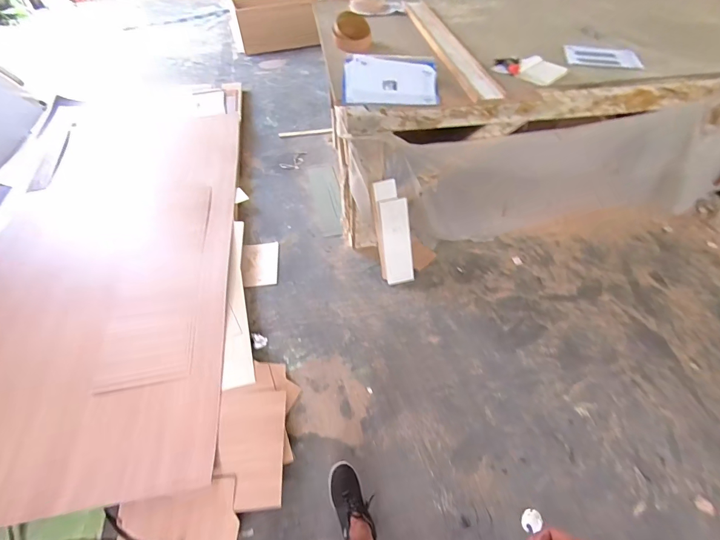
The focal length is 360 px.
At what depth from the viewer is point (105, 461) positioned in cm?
121.1

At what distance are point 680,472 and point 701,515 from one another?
127 millimetres

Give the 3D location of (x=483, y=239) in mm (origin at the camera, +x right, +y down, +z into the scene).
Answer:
(680, -168, 1965)

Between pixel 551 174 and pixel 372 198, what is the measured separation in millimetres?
954

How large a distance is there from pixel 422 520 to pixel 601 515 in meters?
0.593

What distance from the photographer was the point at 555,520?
1.147 metres

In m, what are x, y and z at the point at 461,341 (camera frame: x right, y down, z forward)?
(0.460, 0.326, 1.623)

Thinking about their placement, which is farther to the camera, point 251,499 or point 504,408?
point 504,408

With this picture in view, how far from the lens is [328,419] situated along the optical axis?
1387 mm

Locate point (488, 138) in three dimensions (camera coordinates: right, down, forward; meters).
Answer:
(0.585, -0.599, 1.627)

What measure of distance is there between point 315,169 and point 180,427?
1720 mm

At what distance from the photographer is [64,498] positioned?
114.1 centimetres

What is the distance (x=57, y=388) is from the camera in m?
1.361

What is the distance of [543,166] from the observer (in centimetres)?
180.3

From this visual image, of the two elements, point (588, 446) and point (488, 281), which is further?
point (488, 281)

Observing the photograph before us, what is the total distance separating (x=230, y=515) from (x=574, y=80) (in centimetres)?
202.8

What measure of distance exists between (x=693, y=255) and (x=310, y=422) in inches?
81.85

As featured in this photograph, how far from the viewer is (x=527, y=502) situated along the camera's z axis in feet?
3.866

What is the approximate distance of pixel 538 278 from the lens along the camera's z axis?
71.83 inches

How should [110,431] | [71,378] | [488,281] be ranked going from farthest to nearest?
[488,281] > [71,378] > [110,431]

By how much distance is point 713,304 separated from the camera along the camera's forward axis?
169.2 cm

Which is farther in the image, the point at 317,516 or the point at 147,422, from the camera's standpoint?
the point at 147,422

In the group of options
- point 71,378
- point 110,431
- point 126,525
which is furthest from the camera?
point 71,378
